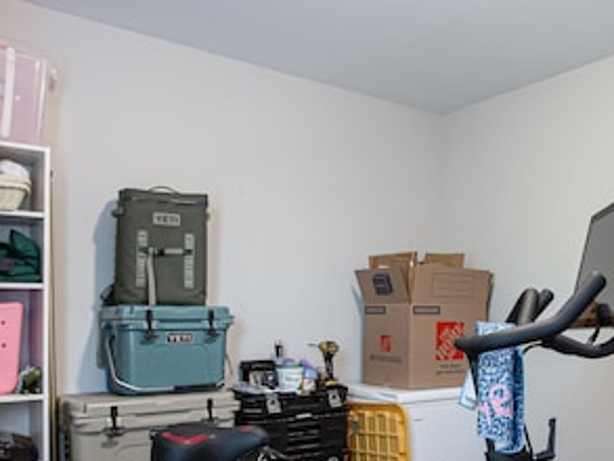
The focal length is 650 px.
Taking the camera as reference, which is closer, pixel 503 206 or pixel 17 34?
pixel 17 34

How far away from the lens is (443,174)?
173 inches

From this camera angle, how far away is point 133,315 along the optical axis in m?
2.90

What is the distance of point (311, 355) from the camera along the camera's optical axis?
3.74m

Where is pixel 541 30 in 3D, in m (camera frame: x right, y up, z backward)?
(1.13, 0.95, -3.10)

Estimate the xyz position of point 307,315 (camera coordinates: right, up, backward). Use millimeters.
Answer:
(15, -498, -3771)

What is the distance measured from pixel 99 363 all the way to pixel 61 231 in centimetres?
62

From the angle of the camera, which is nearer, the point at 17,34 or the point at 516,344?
the point at 516,344

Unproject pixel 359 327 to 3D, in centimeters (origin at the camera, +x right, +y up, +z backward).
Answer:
(33, -60, -393)

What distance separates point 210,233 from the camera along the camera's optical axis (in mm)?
3541

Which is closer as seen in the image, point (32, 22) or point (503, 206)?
point (32, 22)

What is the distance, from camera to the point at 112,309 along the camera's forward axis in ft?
9.77

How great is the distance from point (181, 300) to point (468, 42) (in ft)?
6.15

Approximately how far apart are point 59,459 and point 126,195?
1.16m

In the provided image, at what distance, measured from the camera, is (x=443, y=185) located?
4.39 meters

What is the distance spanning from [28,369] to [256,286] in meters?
1.24

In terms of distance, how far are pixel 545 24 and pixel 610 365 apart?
1.71 metres

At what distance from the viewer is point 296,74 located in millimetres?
3882

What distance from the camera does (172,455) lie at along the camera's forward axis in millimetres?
1705

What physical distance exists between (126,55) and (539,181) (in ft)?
7.34

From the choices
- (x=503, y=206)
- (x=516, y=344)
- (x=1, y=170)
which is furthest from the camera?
(x=503, y=206)

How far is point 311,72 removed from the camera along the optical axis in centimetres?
384

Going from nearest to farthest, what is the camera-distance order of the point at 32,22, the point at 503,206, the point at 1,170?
the point at 1,170 → the point at 32,22 → the point at 503,206
